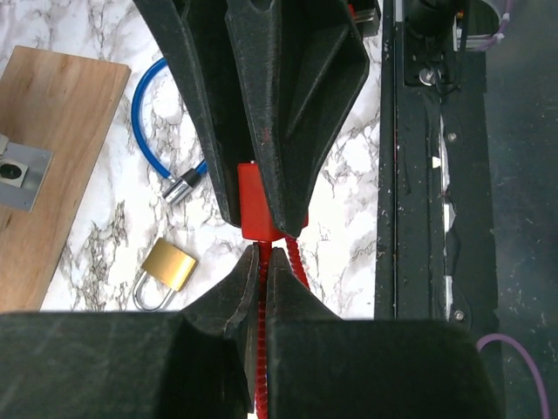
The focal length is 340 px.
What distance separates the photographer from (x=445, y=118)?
485mm

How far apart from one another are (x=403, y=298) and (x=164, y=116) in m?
0.446

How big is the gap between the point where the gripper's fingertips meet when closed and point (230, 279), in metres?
0.045

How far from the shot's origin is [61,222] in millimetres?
514

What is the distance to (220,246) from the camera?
0.486 metres

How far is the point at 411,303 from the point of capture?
443 mm

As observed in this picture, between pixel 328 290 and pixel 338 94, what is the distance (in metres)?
0.355

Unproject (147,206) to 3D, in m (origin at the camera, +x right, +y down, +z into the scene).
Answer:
(-0.201, -0.011, 0.512)

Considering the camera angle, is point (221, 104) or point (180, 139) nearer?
point (221, 104)

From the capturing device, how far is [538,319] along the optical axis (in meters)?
0.419

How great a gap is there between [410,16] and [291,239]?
0.485 metres

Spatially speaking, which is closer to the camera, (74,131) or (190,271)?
(190,271)

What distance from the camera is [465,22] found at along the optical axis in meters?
0.504

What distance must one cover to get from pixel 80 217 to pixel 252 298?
52.5cm

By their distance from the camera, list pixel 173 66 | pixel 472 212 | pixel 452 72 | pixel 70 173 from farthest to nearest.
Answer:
pixel 70 173
pixel 452 72
pixel 472 212
pixel 173 66

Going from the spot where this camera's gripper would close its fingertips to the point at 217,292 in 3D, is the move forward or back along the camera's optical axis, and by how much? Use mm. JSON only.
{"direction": "back", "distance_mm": 55}

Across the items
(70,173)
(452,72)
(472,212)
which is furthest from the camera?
(70,173)

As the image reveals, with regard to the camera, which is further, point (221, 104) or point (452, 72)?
point (452, 72)

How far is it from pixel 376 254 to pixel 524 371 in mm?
220

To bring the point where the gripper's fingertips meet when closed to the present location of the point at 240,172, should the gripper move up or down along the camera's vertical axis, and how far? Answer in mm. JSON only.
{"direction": "up", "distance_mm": 35}

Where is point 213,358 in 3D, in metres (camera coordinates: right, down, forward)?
(-0.009, 0.020, 0.046)

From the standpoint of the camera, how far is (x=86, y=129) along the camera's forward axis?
0.540 m

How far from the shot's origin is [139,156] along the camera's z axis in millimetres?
531

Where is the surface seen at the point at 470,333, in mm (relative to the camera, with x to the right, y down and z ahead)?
(237, 150, 424)

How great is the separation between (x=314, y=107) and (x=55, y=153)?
0.553m

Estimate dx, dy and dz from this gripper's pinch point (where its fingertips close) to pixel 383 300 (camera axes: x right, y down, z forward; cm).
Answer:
(14.1, 9.6, 30.0)

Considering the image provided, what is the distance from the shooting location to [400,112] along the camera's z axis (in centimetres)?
49.7
